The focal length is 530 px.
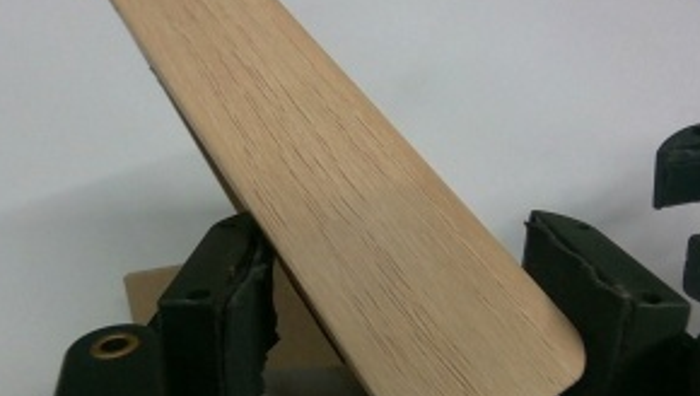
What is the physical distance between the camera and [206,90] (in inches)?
3.83

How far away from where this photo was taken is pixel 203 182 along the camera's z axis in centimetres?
23.2

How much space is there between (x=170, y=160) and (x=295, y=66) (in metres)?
0.153

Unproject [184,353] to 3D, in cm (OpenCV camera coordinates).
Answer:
(-2.3, 2.2, 7.1)

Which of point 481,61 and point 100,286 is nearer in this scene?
point 100,286

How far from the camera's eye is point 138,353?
66mm

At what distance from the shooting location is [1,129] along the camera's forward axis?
23.2 centimetres

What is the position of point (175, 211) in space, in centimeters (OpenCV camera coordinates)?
(-7.3, 0.6, 22.0)

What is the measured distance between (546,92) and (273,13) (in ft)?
0.810

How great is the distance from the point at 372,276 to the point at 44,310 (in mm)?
156

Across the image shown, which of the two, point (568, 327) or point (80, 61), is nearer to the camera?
point (568, 327)

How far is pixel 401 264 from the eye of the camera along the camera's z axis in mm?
80

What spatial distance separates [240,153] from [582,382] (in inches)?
2.66

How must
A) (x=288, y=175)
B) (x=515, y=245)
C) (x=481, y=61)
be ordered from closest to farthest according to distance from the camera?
1. (x=288, y=175)
2. (x=515, y=245)
3. (x=481, y=61)

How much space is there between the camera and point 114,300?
190mm

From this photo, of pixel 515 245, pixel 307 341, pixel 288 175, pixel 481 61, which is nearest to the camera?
pixel 288 175

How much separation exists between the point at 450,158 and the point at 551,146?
0.063 meters

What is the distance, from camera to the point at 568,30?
0.370 m

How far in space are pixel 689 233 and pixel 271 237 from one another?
0.255 metres

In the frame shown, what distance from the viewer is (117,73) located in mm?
267

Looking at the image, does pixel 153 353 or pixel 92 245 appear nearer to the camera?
pixel 153 353

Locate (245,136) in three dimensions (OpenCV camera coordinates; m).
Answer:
(-0.018, -0.011, 0.092)

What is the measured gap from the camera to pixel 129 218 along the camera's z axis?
214 mm
